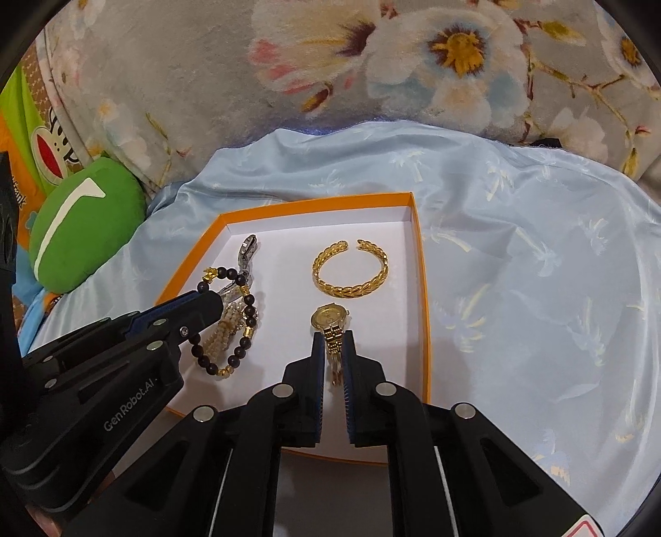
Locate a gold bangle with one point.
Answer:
[351,271]

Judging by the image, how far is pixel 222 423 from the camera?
0.216ft

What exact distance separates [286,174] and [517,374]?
310 millimetres

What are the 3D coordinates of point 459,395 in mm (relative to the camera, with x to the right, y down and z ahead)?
(69, 64, 117)

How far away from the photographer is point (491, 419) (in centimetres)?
10.2

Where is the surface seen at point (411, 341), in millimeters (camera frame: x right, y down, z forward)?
(48, 39, 149)

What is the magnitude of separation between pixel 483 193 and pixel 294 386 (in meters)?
0.222

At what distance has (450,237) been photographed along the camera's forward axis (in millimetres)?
198

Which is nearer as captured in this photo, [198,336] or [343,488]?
[343,488]

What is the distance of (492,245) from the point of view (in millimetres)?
175

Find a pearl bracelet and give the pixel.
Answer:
[223,339]

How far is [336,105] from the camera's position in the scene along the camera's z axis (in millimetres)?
285

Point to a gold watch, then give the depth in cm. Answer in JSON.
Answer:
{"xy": [329, 317], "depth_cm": 15.8}

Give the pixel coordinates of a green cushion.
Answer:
(83, 231)

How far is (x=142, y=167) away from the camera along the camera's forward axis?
0.385m

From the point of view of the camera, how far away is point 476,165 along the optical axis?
20.5 centimetres

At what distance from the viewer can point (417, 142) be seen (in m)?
0.240

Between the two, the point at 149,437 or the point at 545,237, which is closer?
the point at 149,437

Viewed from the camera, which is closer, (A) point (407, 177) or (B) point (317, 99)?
(A) point (407, 177)

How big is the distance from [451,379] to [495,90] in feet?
1.096

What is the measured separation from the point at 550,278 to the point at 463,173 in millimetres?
129
